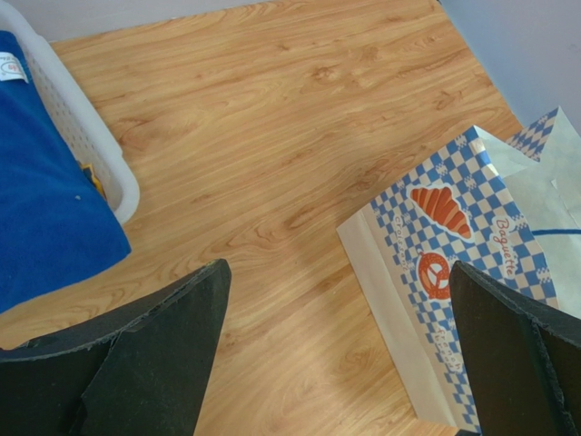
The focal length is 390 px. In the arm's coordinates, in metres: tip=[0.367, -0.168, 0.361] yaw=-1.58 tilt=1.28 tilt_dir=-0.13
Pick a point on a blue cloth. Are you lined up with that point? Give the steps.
Blue cloth: at (14, 182)
Spot straight below the gripper: (230, 341)
Error right in the picture ≈ -0.202 m
Error up in the picture ≈ 0.109 m
Picture right, in the arm's axes = (cos(yaw), sin(yaw)) = (cos(-1.58), sin(-1.58)) = (-0.009, -1.000)
Picture up, in the arm's axes = (-sin(yaw), cos(yaw)) = (1.000, -0.009)
Move = error right × picture right + error up × picture up = -0.202 × (-0.009, -1.000) + 0.109 × (1.000, -0.009) = (0.111, 0.201) m
Target = tip + move = (0.367, -0.168) + (0.111, 0.201) = (0.478, 0.033) m
Distance to move = √(0.111² + 0.201²) = 0.230 m
Lined up (within 0.02 m)? 0.230 ≥ 0.02, so no
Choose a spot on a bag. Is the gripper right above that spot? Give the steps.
Bag: at (458, 228)
Spot straight below the gripper: (230, 341)
Error right in the picture ≈ 0.174 m
Error up in the picture ≈ 0.093 m
Picture right, in the arm's axes = (cos(yaw), sin(yaw)) = (cos(-1.58), sin(-1.58)) = (-0.009, -1.000)
Picture up, in the arm's axes = (-sin(yaw), cos(yaw)) = (1.000, -0.009)
Move = error right × picture right + error up × picture up = 0.174 × (-0.009, -1.000) + 0.093 × (1.000, -0.009) = (0.091, -0.175) m
Target = tip + move = (0.367, -0.168) + (0.091, -0.175) = (0.458, -0.343) m
Distance to move = √(0.091² + (-0.175)²) = 0.197 m
Lined up (within 0.02 m)? 0.197 ≥ 0.02, so no
